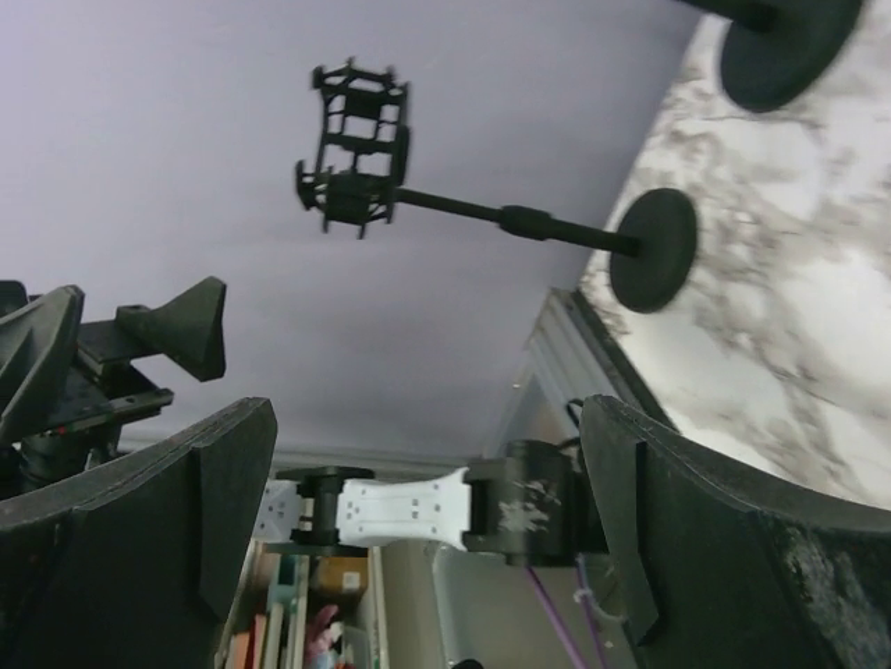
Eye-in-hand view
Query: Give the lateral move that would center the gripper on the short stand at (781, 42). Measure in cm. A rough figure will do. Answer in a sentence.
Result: Measured left/right from the fingertips, the short stand at (781, 42) sits 23 centimetres to the right.
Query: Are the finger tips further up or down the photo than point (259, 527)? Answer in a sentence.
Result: In the photo, the finger tips appear further up.
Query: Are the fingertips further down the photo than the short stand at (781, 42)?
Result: Yes.
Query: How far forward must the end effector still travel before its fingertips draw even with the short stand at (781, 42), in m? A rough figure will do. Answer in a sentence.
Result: Depth-wise, along the approach, the short stand at (781, 42) lies in front of the fingers by 0.30 metres.
